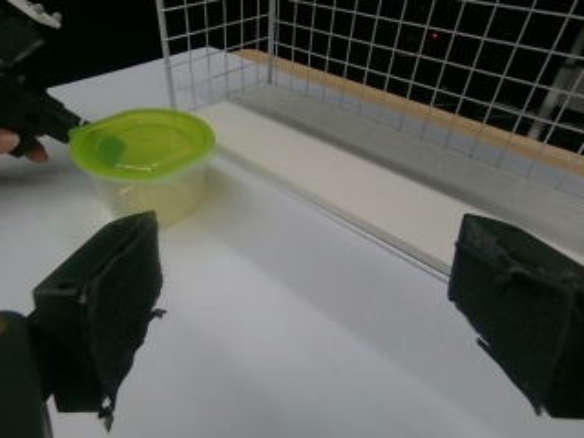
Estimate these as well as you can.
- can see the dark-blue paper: no
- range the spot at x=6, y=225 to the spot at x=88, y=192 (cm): 6.8
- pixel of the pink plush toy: not visible
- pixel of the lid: x=145, y=141
